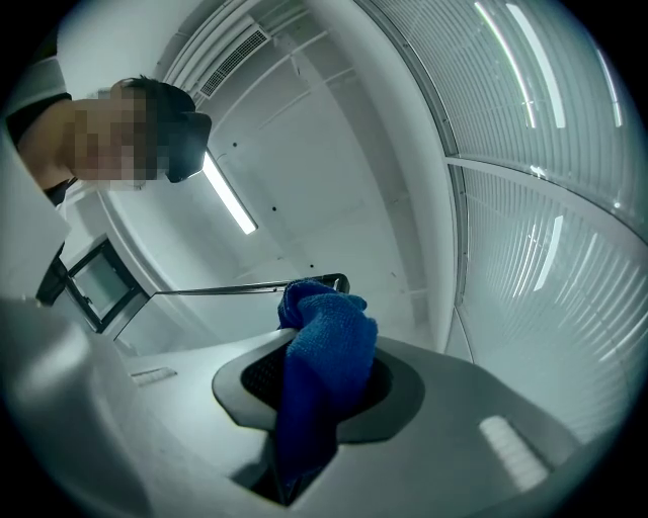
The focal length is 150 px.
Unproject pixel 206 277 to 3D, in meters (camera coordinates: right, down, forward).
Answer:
(-2.390, 0.475, 2.702)

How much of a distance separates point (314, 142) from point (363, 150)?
22.08 inches

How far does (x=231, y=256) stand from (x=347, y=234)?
234.5 centimetres

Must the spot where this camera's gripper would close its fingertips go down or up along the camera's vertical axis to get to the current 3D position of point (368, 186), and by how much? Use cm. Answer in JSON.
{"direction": "up", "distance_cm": 84.8}

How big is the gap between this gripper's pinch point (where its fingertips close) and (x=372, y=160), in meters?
1.865

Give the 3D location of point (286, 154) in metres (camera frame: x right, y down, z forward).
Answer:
(-0.435, -1.216, 1.635)

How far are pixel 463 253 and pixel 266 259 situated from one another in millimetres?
2653

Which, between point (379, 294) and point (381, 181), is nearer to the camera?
point (381, 181)

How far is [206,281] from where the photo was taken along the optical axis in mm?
2658

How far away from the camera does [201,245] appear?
101.54 inches

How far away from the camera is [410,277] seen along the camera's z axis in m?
2.158

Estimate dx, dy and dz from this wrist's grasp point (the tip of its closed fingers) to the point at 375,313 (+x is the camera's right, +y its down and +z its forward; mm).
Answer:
(1040, 1088, 2686)

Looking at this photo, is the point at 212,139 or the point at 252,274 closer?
the point at 212,139

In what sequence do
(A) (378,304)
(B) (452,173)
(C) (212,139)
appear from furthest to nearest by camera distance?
(A) (378,304), (C) (212,139), (B) (452,173)

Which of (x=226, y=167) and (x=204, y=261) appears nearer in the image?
(x=226, y=167)

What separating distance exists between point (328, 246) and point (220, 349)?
86.03 inches

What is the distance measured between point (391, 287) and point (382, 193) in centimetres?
150.9

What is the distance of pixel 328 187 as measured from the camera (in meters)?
1.768

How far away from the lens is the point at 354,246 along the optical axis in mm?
2130

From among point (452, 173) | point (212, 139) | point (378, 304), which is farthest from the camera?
point (378, 304)

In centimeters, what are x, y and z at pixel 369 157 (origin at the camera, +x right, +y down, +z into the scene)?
(51.9, -107.9, 149.0)

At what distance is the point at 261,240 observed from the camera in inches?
94.95

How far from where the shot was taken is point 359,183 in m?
1.662

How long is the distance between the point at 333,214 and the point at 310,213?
31.6 cm

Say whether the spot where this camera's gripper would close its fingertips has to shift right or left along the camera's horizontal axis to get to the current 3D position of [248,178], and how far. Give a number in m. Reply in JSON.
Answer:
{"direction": "left", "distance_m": 1.023}

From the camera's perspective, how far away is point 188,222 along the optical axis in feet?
7.783

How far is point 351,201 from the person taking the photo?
71.00 inches
